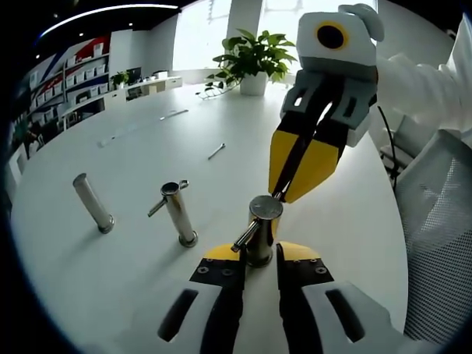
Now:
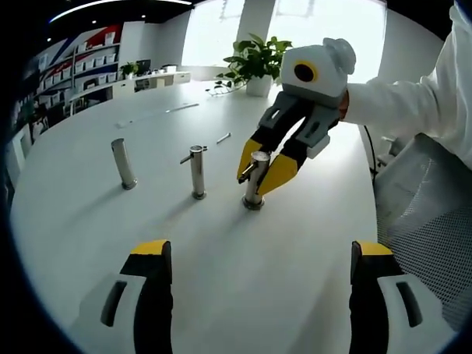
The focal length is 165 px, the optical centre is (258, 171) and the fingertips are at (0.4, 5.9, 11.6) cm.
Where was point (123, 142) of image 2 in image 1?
[86, 177]
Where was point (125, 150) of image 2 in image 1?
[89, 186]
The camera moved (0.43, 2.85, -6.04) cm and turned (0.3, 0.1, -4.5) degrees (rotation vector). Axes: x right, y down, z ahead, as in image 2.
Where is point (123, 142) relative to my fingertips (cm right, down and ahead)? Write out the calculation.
In image 1: (86, 177)
Lens distortion: too large to triangulate
Depth ≈ 14.6 cm
Right of the camera ≈ -16.0 cm
Down from the camera ≈ -3.5 cm
Offset = (right, down, depth) − fingertips = (-16.0, -3.5, 14.6) − (0.4, 5.9, 11.6) = (-16.4, -9.4, 3.0) cm
Would closing now pinch that exact spot? no
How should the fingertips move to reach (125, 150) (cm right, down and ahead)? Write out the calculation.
In image 1: (89, 186)
Lens distortion: too large to triangulate
Depth ≈ 15.0 cm
Right of the camera ≈ -16.1 cm
Down from the camera ≈ -2.6 cm
Offset = (right, down, depth) − fingertips = (-16.1, -2.6, 15.0) − (0.4, 5.9, 11.6) = (-16.5, -8.5, 3.4) cm
Would closing now pinch that exact spot? no
